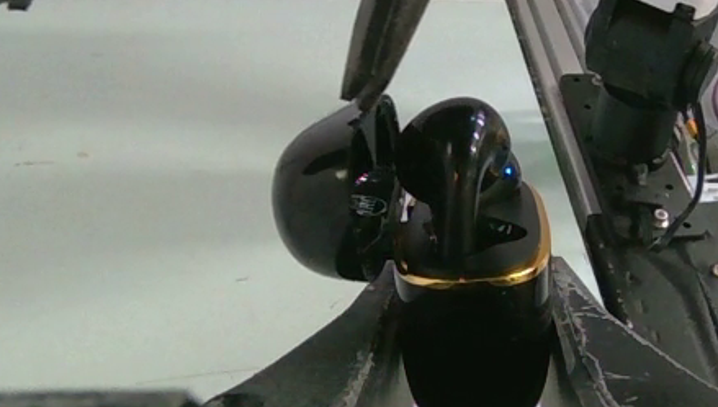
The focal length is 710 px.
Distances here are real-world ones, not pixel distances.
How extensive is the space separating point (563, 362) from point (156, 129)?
0.531 metres

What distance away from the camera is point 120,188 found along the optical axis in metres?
0.537

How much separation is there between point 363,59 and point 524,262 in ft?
0.116

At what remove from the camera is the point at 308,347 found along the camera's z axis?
0.099 m

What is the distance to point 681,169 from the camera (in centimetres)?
51.8

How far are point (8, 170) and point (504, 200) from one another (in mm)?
523

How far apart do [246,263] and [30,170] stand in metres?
0.185

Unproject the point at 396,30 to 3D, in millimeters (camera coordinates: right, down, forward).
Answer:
(5, -23, 94)

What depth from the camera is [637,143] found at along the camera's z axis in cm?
50.0

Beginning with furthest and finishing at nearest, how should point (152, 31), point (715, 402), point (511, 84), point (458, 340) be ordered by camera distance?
1. point (152, 31)
2. point (511, 84)
3. point (458, 340)
4. point (715, 402)

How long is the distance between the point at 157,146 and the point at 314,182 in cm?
49.3

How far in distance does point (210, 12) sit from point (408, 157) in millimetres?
649

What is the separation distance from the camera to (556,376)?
0.095 m

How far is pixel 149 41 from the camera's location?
26.43 inches

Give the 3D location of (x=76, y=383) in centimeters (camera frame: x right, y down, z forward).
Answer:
(-15.3, 9.9, 42.7)

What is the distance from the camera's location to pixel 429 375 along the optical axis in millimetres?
99

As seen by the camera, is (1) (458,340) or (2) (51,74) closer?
(1) (458,340)

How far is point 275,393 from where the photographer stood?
0.082m

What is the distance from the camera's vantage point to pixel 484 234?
99 millimetres

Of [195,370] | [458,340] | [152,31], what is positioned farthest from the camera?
[152,31]

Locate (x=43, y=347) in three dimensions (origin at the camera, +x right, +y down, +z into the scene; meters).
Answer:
(-0.177, 0.082, 0.446)

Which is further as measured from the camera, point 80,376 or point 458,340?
point 80,376

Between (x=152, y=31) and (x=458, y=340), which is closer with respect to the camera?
(x=458, y=340)
